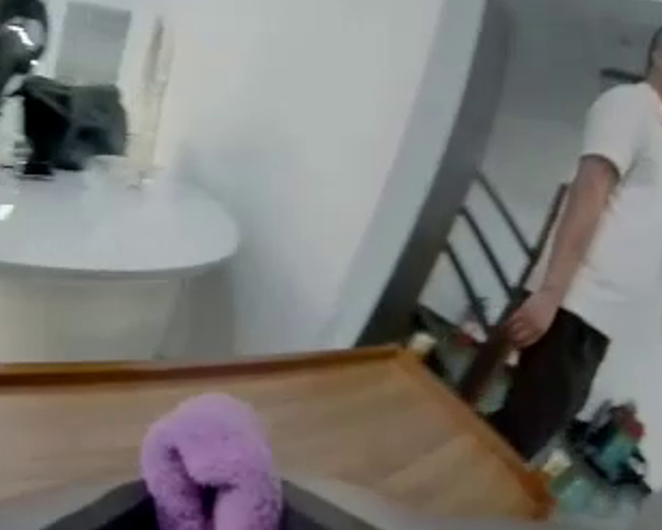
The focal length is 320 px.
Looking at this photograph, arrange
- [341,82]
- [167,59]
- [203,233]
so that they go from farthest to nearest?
[167,59] > [341,82] > [203,233]

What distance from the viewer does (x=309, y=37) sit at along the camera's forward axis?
0.634 meters

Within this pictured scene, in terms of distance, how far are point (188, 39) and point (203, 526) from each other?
1.625 metres

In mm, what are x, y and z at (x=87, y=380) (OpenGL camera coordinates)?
(-174, -85, -183)

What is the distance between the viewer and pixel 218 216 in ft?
1.865

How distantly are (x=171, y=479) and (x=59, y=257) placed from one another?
22.4 centimetres

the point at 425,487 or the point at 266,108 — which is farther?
the point at 266,108

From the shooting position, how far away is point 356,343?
2.014ft

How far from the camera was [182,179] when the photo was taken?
1.072 metres

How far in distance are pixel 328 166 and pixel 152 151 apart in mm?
1209

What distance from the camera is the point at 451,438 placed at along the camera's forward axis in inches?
13.72

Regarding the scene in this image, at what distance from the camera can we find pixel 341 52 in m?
0.567

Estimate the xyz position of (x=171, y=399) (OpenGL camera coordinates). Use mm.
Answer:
(-118, -106, -217)

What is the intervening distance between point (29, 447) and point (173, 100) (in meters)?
1.489

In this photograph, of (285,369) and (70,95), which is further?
(70,95)

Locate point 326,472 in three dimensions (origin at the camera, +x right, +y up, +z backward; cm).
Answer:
(0.6, -15.8, -22.8)

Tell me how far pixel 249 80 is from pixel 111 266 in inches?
29.79

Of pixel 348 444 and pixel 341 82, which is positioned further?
pixel 341 82

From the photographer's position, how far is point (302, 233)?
1.968 ft

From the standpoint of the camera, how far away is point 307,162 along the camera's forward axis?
611 mm

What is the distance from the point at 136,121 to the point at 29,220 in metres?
1.609

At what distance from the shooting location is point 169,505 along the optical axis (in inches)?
2.52

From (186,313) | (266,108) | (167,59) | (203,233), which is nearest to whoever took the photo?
(203,233)
